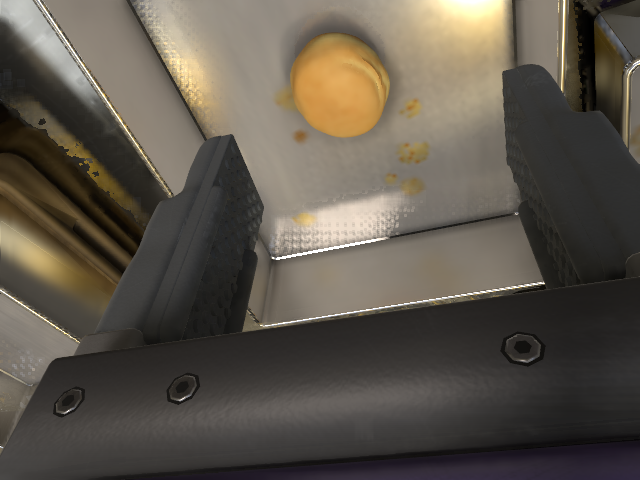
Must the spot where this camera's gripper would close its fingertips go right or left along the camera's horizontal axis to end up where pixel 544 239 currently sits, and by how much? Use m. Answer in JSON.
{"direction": "right", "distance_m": 0.035}

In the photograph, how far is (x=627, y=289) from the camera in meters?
0.061

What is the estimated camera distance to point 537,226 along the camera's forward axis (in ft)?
0.391

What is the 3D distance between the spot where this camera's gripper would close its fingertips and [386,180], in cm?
15.0

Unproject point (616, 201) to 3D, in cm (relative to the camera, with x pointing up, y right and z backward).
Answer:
(0.6, 4.9, -8.6)

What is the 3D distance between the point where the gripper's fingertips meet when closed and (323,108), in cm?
8.5

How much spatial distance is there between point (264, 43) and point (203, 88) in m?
0.040

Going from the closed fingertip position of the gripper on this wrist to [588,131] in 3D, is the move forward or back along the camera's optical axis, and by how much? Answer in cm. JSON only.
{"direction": "back", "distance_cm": 4.8}

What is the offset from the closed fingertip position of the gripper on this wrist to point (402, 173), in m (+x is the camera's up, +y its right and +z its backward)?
(0.011, 0.033, -0.144)

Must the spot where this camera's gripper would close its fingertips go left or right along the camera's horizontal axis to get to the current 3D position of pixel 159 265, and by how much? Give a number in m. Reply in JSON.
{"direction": "left", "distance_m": 0.048}

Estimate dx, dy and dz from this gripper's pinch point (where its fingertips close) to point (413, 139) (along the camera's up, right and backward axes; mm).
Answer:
(27, 36, -127)

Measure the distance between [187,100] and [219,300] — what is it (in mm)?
173

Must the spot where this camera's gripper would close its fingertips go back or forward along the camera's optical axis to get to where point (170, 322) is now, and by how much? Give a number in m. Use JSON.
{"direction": "back", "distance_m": 0.054}

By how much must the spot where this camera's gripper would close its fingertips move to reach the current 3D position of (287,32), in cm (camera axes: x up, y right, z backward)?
(6.8, -3.0, -8.7)

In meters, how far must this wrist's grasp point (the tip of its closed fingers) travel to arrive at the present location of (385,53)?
0.112

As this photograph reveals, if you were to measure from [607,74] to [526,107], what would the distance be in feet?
0.464

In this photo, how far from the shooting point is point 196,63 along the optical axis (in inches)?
9.81

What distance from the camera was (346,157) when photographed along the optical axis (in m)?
0.287

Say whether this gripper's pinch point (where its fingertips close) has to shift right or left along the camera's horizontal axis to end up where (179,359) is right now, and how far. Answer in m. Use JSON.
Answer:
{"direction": "left", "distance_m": 0.034}

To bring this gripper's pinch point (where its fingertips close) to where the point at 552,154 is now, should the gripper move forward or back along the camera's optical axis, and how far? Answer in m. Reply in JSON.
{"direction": "back", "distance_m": 0.049}
